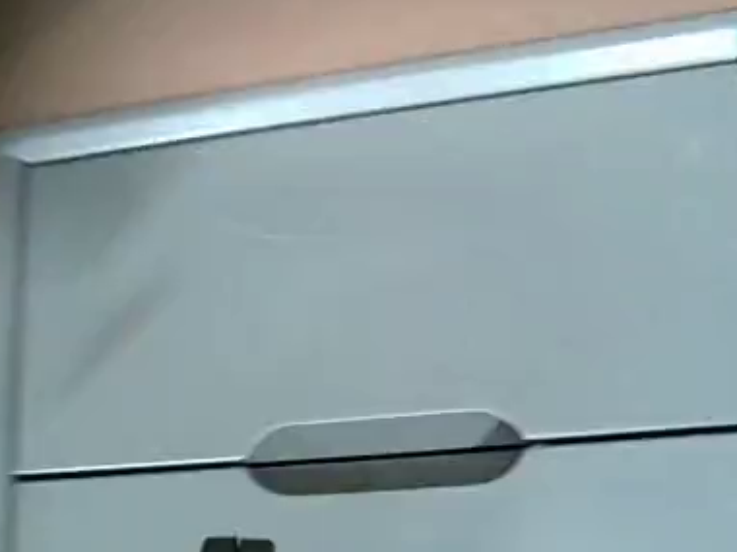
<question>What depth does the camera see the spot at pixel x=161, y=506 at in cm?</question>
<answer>Approximately 29.8 cm.</answer>
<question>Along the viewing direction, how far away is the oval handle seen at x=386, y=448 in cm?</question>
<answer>Approximately 30.1 cm.</answer>
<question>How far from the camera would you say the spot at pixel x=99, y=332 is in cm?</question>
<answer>Approximately 32.7 cm.</answer>
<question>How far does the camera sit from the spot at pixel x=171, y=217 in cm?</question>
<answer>Approximately 34.2 cm.</answer>
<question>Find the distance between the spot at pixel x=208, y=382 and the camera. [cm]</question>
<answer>Approximately 31.3 cm.</answer>
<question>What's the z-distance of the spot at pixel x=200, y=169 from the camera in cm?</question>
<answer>Approximately 34.9 cm.</answer>
